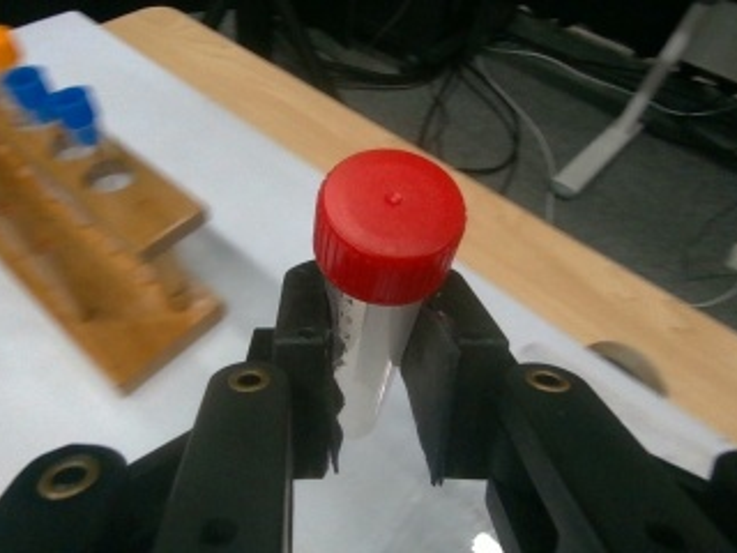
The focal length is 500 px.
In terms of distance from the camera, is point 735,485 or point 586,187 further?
point 586,187

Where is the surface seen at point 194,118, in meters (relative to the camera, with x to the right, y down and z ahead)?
(-0.135, -0.122, 0.375)

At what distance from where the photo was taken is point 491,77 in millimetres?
1661

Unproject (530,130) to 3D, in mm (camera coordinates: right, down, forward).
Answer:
(468, -427, 1508)

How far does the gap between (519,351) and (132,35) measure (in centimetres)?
46.1

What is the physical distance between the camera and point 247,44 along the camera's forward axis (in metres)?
1.441

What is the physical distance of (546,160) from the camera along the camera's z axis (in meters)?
1.430

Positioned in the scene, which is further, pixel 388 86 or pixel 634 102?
pixel 388 86

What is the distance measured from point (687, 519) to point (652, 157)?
1.676 metres

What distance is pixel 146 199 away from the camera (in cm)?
20.5

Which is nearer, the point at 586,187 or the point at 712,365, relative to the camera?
the point at 712,365

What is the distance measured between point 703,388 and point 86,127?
358mm

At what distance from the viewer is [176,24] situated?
49.7 cm

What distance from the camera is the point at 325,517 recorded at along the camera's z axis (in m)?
0.220

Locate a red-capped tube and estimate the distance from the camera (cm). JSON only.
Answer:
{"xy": [383, 270], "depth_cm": 5.7}

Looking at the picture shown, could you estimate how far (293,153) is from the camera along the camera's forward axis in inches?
15.59

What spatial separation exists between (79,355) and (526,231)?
30.4 cm

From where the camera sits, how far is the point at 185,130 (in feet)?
1.202
